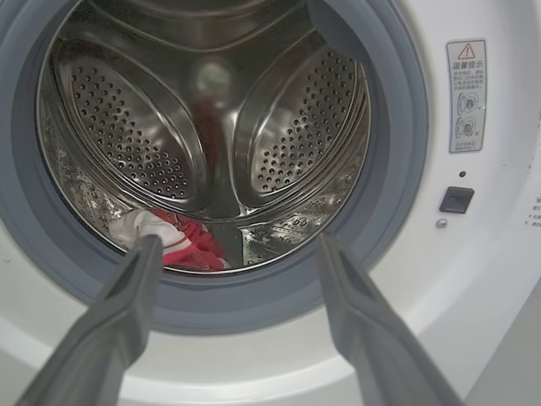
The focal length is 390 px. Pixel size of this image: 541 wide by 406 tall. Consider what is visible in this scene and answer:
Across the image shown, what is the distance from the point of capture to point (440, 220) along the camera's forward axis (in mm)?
335

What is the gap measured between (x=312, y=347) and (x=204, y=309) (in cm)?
11.7

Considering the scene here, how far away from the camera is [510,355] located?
85.3cm

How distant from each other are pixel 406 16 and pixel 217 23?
1.331 ft

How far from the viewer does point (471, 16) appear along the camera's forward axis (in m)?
0.26

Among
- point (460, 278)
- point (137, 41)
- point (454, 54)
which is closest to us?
point (454, 54)

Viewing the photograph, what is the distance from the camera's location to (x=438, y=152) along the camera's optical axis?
30.8 cm

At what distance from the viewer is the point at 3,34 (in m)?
0.24

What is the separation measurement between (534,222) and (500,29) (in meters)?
0.15

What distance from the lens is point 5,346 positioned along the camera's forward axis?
33.5 centimetres

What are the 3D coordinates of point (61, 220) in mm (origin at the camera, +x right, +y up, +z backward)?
(-200, -17, -359)

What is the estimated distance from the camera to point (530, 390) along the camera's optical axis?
77.9 cm

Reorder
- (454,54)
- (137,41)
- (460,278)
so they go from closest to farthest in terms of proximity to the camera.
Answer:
(454,54)
(460,278)
(137,41)

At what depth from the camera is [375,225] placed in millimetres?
331

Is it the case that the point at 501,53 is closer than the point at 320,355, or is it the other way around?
the point at 501,53

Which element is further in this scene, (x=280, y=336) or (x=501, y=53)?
(x=280, y=336)

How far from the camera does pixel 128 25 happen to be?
0.59 meters

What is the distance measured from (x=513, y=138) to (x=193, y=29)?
0.47m

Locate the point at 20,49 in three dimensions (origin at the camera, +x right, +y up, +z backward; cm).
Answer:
(-16.4, 10.1, -24.8)

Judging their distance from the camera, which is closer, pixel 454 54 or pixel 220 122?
pixel 454 54

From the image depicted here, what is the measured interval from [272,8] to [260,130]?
0.19 m

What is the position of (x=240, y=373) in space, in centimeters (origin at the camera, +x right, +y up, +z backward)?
(-3.2, -17.8, -39.7)

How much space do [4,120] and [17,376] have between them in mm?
246
